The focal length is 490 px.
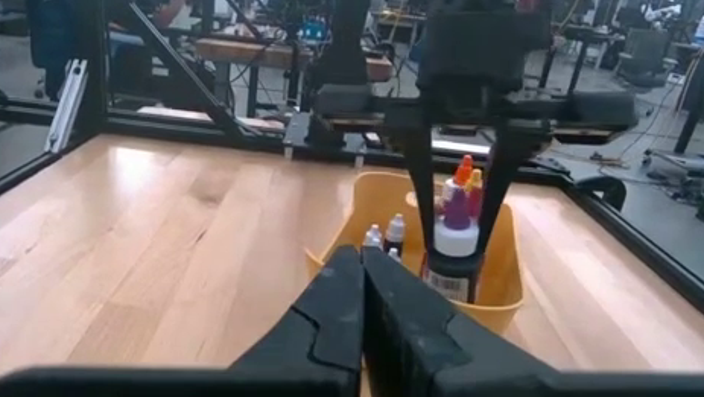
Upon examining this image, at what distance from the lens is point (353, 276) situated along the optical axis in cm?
9.1

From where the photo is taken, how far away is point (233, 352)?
33.9cm

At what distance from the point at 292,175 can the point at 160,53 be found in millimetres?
259

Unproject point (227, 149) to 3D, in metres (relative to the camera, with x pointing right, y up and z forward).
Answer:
(-0.189, 0.074, 0.733)

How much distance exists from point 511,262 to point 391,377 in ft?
1.02

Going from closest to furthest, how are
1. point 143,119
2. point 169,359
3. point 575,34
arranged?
point 169,359, point 143,119, point 575,34

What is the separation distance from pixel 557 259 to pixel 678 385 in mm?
555

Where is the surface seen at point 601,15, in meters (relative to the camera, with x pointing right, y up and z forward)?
(1.984, 1.465, 4.151)

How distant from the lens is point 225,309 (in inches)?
15.02

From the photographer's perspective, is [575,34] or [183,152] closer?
[183,152]

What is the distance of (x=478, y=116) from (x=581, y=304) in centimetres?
26.7

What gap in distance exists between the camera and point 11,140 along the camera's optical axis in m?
0.67

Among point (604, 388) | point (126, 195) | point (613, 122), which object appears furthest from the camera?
point (126, 195)

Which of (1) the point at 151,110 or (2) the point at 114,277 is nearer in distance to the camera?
(2) the point at 114,277

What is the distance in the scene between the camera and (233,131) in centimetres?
74.9

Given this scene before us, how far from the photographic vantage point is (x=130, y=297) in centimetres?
37.5

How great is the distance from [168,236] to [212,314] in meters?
0.13

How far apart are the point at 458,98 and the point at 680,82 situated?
4.47 m

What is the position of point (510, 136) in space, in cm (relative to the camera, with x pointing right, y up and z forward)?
(8.9, 3.6, 29.2)

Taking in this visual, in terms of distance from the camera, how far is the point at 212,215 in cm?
52.7

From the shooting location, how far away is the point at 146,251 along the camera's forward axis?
44.1 centimetres

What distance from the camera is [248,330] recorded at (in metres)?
0.36

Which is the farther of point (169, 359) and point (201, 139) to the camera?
point (201, 139)
